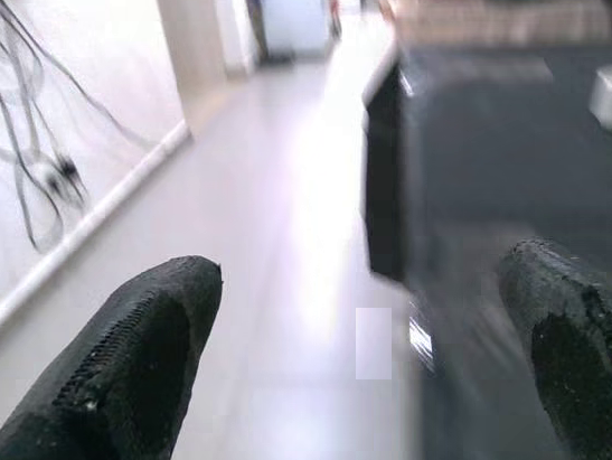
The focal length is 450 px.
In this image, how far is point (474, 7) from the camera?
3.609 feet

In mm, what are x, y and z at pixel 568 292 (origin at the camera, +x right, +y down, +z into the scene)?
(43, 10, 74)

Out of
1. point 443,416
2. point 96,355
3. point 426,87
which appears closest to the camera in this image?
point 96,355

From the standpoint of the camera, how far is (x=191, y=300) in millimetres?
88

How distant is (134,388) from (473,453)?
11.8cm

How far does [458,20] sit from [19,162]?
1.21 meters

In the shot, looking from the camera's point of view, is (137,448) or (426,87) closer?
(137,448)

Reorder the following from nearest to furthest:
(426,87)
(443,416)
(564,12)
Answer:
1. (443,416)
2. (426,87)
3. (564,12)

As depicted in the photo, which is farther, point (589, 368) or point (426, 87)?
point (426, 87)

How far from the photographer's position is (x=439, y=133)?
0.39 m

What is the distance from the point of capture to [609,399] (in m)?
0.07

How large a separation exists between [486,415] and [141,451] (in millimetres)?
126

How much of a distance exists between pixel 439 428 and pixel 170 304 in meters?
0.12

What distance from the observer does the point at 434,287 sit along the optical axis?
0.711ft

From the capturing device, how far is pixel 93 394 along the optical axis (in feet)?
0.20

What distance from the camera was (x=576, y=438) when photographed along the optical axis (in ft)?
0.24

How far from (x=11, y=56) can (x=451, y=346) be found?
1.42 metres

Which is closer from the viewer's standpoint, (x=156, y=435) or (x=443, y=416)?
(x=156, y=435)

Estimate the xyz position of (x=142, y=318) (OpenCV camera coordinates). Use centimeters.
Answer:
(-2.6, 1.4, 7.3)

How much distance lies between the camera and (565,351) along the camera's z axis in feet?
0.24

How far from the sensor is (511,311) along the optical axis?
0.10 metres

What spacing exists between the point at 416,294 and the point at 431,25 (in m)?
1.10

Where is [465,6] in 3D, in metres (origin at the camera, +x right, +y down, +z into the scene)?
(0.396, -0.554, 1.103)
